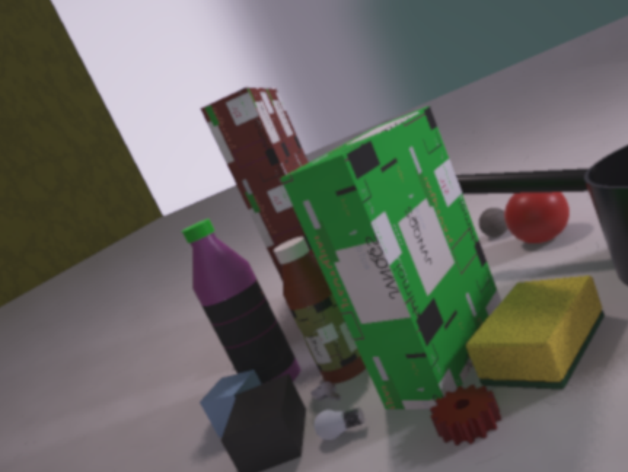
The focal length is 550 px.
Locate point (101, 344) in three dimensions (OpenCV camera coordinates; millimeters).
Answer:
(-432, 223, 1138)

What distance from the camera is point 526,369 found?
1.243ft

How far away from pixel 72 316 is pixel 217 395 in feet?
4.348

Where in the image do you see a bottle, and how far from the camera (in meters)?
(318, 313), 0.506 meters

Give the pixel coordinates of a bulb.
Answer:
(337, 423)

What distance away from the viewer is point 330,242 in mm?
402

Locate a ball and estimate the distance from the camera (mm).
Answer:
(493, 222), 704 mm

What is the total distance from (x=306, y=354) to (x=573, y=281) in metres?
0.307

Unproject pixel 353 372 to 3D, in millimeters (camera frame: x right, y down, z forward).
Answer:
(38, 130, 519)

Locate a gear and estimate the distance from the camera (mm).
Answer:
(465, 414), 362 mm

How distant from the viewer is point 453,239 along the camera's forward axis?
1.524 ft

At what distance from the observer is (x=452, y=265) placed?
45.3cm

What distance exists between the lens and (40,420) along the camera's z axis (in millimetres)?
823

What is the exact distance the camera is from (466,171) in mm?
1228

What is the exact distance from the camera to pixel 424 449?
1.220ft

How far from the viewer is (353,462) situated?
39.3cm
